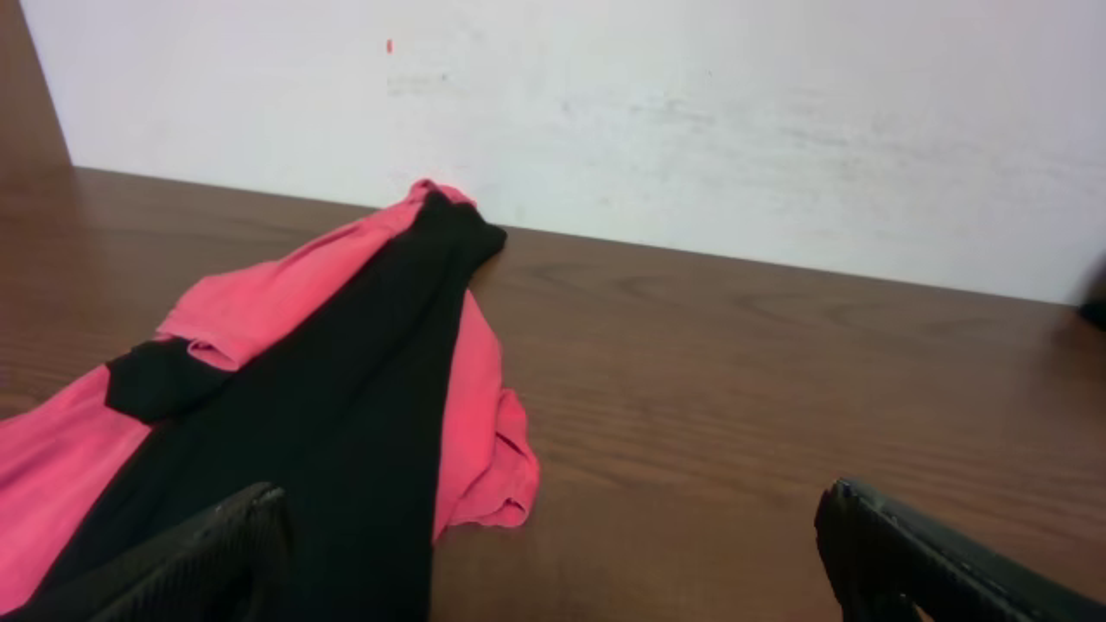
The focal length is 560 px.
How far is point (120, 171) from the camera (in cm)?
60.0
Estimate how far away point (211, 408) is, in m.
0.295
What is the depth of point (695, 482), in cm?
33.4
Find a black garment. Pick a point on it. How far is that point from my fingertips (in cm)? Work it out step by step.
Where the fingertips would meet: pixel (551, 510), depth ~ 9.5 cm
Black garment: pixel (317, 424), depth ~ 30.2 cm
Forward = object depth - fingertip depth = 30.2 - 9.5 = 20.7 cm
Right of the fingertips ~ -12.9 cm
Down from the fingertips ~ 2.7 cm
Straight-line distance = sqrt(forward**2 + right**2 + down**2) = sqrt(20.7**2 + (-12.9)**2 + 2.7**2) = 24.5 cm
